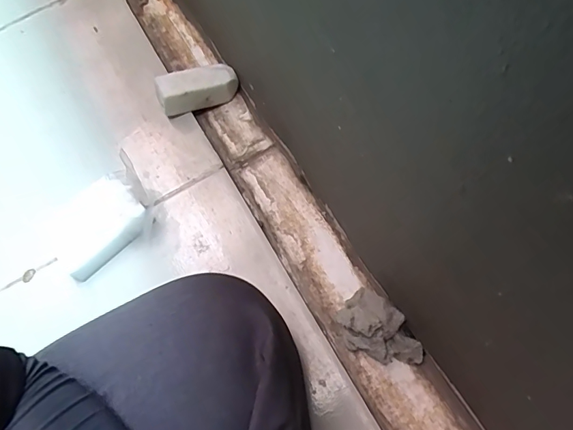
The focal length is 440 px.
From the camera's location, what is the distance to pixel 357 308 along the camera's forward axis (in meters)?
0.415

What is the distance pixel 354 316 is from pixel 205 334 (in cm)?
16.1

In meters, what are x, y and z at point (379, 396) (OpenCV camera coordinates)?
(0.087, 0.169, 0.412)

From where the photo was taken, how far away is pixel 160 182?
0.518 metres

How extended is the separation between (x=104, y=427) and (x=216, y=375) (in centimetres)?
7.0

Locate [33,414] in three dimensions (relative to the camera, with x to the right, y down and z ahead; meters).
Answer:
(-0.140, 0.110, 0.244)

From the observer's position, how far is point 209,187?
1.647ft

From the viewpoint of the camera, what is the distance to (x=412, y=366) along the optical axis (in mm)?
419

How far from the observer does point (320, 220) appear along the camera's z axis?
1.598 ft

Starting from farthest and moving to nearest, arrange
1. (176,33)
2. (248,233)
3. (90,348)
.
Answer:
(176,33) → (248,233) → (90,348)

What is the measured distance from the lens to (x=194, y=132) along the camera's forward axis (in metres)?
0.552

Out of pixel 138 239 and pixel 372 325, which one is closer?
pixel 372 325

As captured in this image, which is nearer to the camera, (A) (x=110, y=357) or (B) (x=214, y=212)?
(A) (x=110, y=357)

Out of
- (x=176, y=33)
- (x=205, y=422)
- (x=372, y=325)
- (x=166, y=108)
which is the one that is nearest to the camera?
(x=205, y=422)

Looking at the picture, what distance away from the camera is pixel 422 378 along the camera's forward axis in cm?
41.5

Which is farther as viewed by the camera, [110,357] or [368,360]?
[368,360]

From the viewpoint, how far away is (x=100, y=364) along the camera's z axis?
0.302 metres

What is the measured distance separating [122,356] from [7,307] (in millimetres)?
281

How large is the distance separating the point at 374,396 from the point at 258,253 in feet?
0.583

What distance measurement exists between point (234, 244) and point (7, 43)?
1.596 feet

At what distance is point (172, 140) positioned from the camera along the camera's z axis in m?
0.544

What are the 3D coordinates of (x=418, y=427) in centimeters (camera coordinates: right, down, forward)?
(11.9, 19.2, 39.9)

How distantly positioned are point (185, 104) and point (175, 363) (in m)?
0.338
